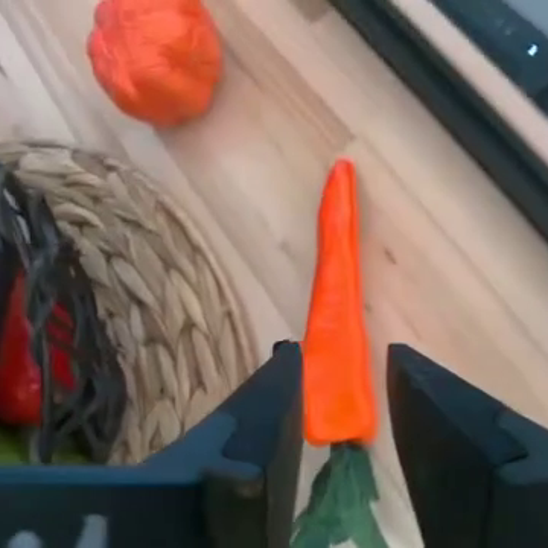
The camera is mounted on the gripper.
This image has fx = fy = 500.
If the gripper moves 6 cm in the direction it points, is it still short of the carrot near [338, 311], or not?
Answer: yep
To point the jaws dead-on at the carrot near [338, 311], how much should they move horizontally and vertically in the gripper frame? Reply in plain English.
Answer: To line the gripper up with the carrot near [338, 311] in its own frame, it should move 0.7 cm right and 5.0 cm down.
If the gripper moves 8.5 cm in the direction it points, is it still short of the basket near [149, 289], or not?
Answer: yep
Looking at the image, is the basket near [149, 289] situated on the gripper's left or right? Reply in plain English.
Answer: To center on the basket near [149, 289], the arm must translate left.
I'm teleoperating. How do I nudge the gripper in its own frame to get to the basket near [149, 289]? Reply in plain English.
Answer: The fingertips will meet the basket near [149, 289] after a gripper-frame move of 10.0 cm left, 5.2 cm down and 17.0 cm forward.
